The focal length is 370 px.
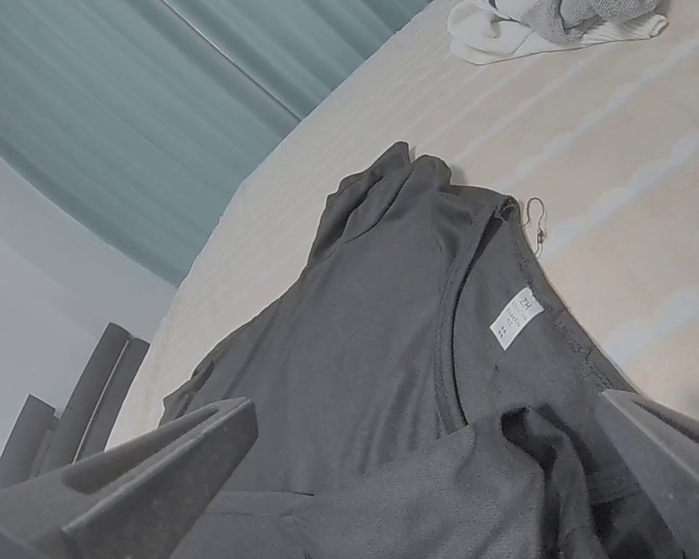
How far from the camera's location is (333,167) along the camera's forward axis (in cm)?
63.7

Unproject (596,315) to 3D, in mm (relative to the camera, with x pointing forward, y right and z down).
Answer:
(155, 116, 21)

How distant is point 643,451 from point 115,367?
2.600 m

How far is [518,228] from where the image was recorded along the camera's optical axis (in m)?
0.220

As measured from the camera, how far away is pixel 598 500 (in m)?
0.110

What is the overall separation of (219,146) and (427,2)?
1.230 m

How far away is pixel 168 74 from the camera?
156.8 centimetres

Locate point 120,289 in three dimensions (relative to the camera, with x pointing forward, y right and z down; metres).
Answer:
(2.383, -1.538, 0.109)

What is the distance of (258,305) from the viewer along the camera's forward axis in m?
0.532

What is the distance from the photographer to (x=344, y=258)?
0.382 metres

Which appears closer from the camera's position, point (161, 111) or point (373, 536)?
point (373, 536)

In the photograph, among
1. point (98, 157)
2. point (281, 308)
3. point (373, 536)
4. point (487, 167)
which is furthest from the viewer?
point (98, 157)

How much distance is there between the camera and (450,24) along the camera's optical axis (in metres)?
0.388

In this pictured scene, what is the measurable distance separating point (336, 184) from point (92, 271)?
2.405 metres

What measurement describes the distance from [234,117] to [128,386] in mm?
1664

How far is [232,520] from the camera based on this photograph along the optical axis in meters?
0.279

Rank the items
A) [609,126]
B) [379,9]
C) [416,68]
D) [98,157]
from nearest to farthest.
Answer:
1. [609,126]
2. [416,68]
3. [379,9]
4. [98,157]

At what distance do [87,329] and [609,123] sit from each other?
271.4 cm

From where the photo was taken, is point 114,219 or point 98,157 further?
point 114,219

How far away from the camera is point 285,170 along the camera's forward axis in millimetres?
984

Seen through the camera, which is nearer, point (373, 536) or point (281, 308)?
point (373, 536)

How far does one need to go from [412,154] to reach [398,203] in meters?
0.100

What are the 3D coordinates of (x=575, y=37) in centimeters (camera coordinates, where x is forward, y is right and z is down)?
(24.8, 19.7, -21.2)
